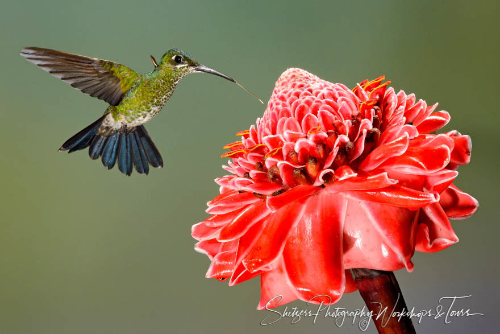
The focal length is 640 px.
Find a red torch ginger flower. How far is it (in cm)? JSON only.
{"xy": [333, 189], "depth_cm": 35.9}
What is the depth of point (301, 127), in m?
0.38
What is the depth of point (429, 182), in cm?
35.7
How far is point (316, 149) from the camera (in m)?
0.36
